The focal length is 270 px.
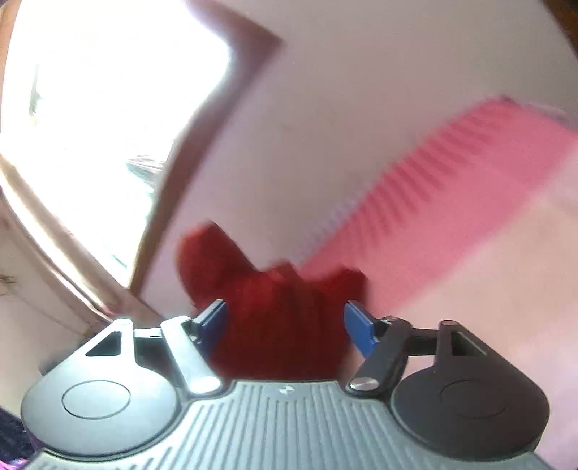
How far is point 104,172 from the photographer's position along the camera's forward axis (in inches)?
32.09

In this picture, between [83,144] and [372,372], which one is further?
[83,144]

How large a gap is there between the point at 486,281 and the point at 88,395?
263 millimetres

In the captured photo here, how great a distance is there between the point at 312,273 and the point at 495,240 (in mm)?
410

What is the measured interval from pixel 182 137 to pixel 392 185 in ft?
1.592

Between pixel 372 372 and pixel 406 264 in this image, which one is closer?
pixel 372 372

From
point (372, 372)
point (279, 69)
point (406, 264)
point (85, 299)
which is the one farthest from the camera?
point (85, 299)

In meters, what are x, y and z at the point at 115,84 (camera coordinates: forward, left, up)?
(0.571, 0.522, 0.481)

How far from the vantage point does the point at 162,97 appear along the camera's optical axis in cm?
57.7

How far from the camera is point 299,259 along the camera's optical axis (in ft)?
2.246

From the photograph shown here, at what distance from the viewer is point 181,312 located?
1008 millimetres

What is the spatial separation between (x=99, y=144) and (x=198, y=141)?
0.512 metres

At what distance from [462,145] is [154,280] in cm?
104.0

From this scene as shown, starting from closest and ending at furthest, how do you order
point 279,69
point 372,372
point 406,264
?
1. point 372,372
2. point 406,264
3. point 279,69

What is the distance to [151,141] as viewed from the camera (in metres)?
0.685

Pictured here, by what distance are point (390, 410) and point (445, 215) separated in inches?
12.07

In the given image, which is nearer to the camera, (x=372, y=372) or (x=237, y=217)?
(x=372, y=372)

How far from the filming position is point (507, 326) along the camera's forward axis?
0.478ft

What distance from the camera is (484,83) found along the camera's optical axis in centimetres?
31.8

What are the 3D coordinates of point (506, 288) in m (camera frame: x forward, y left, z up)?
(0.164, -0.174, -0.035)

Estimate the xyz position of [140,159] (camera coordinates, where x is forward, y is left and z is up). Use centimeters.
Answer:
(73.7, 48.1, 27.5)

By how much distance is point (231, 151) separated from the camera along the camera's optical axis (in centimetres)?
56.3

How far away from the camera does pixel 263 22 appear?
0.380 metres
